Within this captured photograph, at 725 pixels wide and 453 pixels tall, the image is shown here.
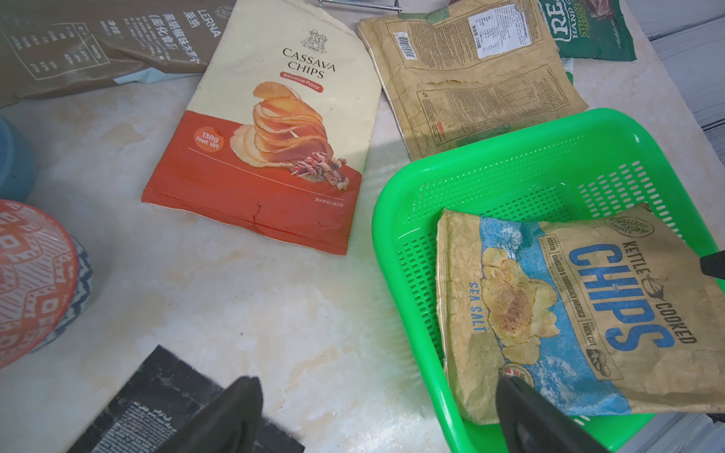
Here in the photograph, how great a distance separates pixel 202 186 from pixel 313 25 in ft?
0.766

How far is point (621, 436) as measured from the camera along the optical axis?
8.00 inches

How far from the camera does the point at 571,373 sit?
0.798ft

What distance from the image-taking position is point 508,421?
3.27 inches

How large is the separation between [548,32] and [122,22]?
0.546 meters

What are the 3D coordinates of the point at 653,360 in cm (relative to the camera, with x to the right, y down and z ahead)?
(25.6, 10.3, 22.8)

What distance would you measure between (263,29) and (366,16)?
15.4cm

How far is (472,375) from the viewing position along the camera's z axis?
25.0 cm

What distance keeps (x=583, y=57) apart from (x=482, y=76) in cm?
23.9

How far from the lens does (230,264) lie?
25.2 centimetres

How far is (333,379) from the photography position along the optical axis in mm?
249

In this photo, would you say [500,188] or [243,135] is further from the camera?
[500,188]

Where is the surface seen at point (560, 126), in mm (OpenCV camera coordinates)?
(203, -113, 270)

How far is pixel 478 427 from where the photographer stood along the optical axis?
23.6cm

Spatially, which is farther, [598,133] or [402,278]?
[598,133]

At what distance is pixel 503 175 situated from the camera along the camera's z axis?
0.291 meters

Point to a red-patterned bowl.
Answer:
[35, 274]

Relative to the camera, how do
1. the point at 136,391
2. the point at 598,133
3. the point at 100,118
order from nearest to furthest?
the point at 136,391 < the point at 100,118 < the point at 598,133
